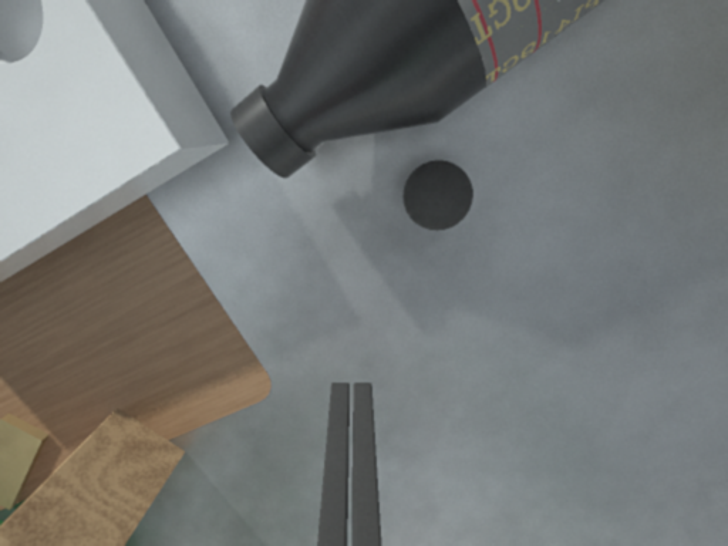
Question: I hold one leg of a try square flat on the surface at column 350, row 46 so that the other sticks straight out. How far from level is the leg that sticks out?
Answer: 63 deg

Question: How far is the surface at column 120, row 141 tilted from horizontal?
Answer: 0 deg

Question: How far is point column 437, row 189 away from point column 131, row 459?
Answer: 21.0 centimeters

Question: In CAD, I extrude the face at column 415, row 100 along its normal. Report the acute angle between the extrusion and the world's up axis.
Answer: 51 deg

